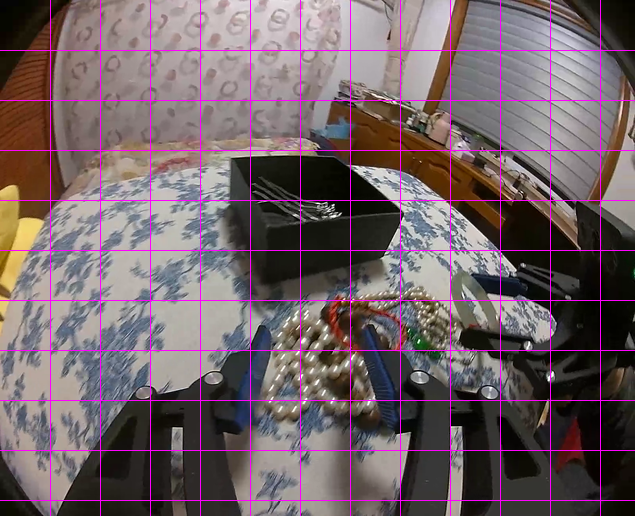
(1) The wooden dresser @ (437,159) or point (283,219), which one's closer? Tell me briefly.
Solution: Point (283,219) is the nearer one.
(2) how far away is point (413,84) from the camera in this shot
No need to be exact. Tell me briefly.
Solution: About 155cm.
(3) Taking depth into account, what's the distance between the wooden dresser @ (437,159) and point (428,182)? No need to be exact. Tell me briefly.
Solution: Approximately 16cm.
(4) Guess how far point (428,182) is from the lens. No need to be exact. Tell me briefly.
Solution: About 134cm.
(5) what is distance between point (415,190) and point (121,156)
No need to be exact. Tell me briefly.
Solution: My estimate is 128cm.
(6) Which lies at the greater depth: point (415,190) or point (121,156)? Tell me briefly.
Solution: Point (121,156) is further away.
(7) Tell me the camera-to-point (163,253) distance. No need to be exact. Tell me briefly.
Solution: I'd say 19cm.
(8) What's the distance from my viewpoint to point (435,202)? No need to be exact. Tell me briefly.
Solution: Roughly 41cm.
